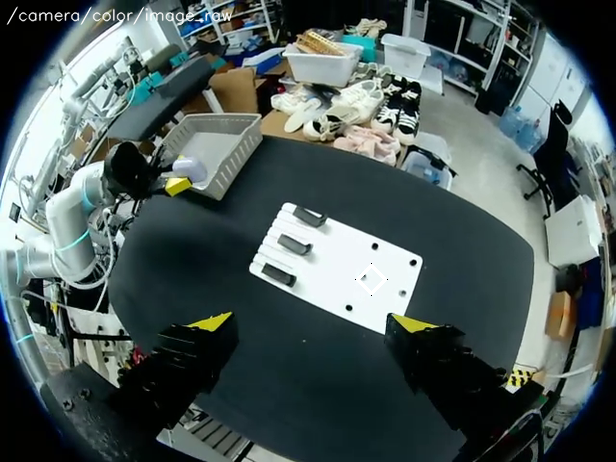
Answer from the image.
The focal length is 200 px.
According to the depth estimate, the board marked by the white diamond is 347 mm from the camera.
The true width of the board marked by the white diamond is 161 mm.
